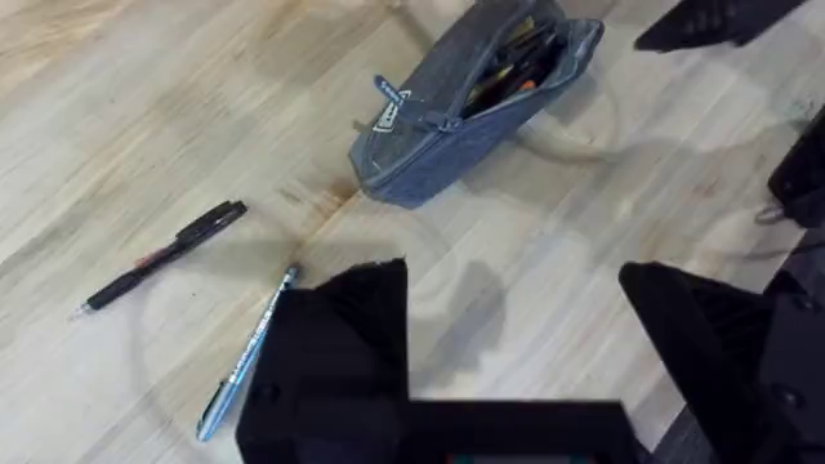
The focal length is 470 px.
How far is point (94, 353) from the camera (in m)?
0.339
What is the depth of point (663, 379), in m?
0.441
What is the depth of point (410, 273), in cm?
39.7
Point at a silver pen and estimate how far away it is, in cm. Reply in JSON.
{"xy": [215, 410], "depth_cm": 34.7}
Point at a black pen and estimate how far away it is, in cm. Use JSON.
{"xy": [230, 210], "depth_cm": 36.2}
